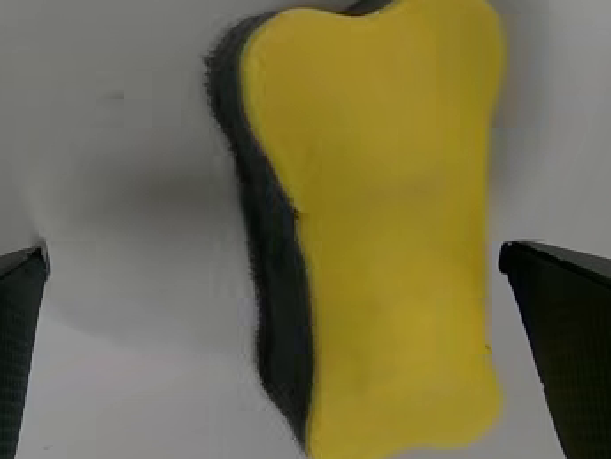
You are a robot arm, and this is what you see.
the yellow-topped eraser near (379,224) depth (from camera): 101 millimeters
further back: the surface at (192,289) or the surface at (525,275): The surface at (192,289)
range to the surface at (77,119): 106 millimeters
line length the surface at (330,217) to the surface at (411,305): 21 millimeters
the surface at (204,89) camera distance: 110 millimeters
estimated depth of the surface at (411,305): 107 millimeters
the surface at (192,289) ↔ the surface at (204,89) distance: 34 millimeters
